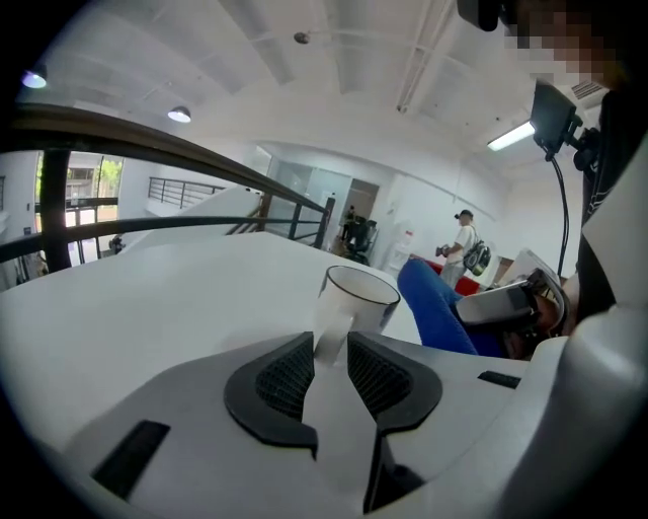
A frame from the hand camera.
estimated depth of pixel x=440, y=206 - 257.9 cm
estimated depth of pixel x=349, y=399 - 12.1 cm
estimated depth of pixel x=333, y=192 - 455.4 cm
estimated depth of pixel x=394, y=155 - 247.0 cm
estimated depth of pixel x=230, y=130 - 265.5 cm
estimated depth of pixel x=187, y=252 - 27.5 cm
